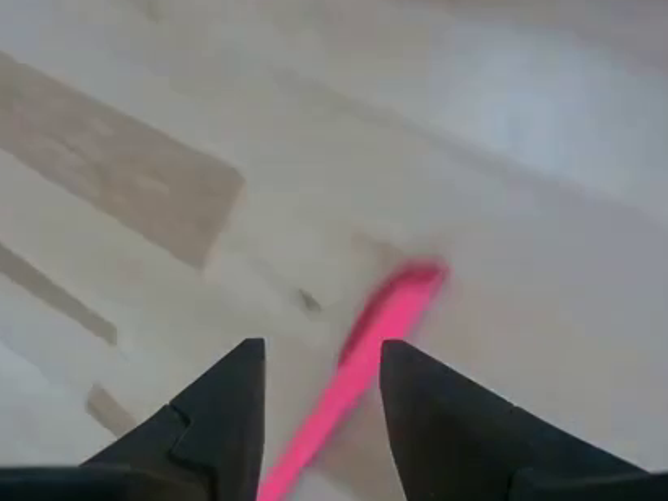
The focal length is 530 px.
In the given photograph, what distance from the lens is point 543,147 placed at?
19.2 cm

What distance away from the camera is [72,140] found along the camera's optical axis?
25.5 cm

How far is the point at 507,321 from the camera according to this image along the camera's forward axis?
0.625 ft

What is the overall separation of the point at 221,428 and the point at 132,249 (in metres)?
0.19

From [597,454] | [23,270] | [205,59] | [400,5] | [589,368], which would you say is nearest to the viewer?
[597,454]

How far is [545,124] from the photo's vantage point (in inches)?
7.59

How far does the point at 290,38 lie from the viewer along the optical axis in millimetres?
224

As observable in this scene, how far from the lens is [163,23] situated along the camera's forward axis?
24.3 cm

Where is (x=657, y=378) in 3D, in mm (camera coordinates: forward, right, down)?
(177, 101, 40)

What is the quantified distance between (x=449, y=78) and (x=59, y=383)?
0.22m

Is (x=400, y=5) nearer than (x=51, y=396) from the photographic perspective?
Yes

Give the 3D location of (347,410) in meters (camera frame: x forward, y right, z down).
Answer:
(0.202, 0.004, 0.061)

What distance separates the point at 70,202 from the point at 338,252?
0.464ft

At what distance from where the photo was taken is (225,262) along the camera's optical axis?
0.22 metres

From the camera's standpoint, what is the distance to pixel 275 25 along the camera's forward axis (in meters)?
0.23

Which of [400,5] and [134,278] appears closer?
[400,5]

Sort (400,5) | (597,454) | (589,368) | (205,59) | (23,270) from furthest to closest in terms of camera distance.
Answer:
1. (23,270)
2. (205,59)
3. (400,5)
4. (589,368)
5. (597,454)

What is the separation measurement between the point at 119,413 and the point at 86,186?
0.364ft

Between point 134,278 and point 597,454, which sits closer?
point 597,454

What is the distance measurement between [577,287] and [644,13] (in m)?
0.09

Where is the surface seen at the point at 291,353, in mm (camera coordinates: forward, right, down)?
(212, -17, 42)

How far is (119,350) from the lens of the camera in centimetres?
23.7

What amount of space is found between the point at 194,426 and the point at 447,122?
0.16 meters
